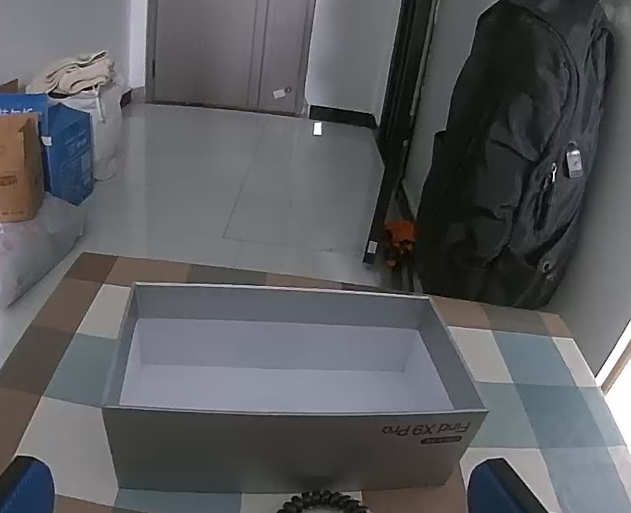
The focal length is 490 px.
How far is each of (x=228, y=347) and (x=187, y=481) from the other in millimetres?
97

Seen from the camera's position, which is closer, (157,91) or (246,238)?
(246,238)

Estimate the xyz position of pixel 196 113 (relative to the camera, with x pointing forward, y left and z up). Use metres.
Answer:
(2.413, 0.598, 0.762)

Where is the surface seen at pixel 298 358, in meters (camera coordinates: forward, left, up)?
(0.306, 0.011, -0.065)

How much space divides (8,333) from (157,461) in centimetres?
86.8

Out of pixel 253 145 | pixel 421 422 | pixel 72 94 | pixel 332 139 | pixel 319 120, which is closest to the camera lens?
pixel 421 422

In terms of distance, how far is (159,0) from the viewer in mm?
2219

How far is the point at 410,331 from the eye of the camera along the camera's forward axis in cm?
31.0

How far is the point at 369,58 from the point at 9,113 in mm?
1813

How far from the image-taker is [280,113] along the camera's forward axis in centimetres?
256.2

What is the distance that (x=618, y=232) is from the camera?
48.3 cm

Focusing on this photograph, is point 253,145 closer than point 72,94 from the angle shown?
No

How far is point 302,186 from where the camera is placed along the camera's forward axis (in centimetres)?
172.6

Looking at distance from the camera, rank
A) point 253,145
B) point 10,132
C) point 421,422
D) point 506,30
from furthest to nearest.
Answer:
point 253,145, point 10,132, point 506,30, point 421,422

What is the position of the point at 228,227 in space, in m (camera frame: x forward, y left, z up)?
(1.384, 0.247, 0.086)

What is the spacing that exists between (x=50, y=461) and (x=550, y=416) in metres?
0.330

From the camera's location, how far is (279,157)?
195.0cm

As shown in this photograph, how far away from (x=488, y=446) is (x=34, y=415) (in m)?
0.282

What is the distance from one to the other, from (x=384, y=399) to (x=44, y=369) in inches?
8.68

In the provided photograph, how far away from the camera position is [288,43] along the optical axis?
2.360 metres

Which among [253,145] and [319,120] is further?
[319,120]

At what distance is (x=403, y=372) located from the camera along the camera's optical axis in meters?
0.317

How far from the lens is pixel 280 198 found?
1612 millimetres
